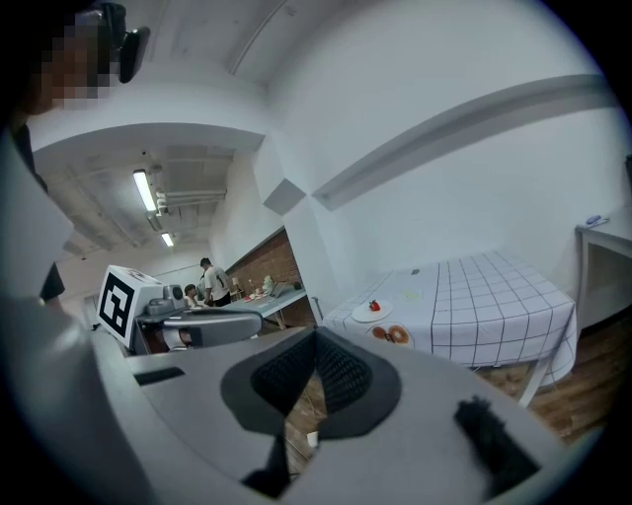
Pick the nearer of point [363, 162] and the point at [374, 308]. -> The point at [374, 308].
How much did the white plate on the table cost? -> I can't tell the plate's price from a photo.
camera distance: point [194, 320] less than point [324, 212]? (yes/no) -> Yes.
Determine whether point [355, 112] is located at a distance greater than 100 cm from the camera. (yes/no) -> No.
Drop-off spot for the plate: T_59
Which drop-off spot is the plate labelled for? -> T_59
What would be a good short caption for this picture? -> A gripper facing a checked tablecloth
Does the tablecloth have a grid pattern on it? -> Yes, it does.
